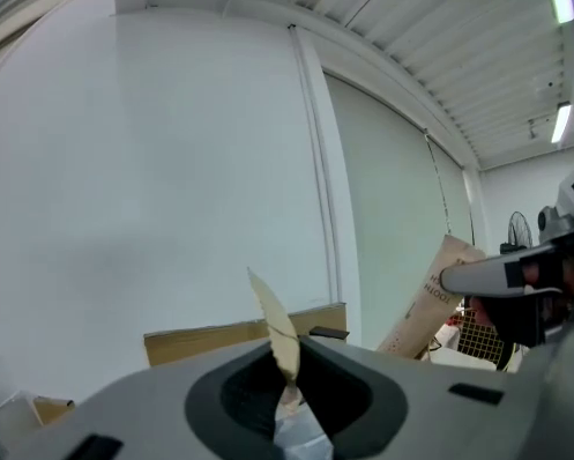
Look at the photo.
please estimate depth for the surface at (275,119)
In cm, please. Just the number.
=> 62.2
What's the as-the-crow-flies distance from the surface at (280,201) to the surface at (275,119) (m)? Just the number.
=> 0.338
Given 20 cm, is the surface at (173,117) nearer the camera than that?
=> no
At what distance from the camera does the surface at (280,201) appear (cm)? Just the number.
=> 56.3
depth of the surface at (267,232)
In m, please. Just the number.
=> 0.525
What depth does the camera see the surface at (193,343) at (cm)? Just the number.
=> 36.5
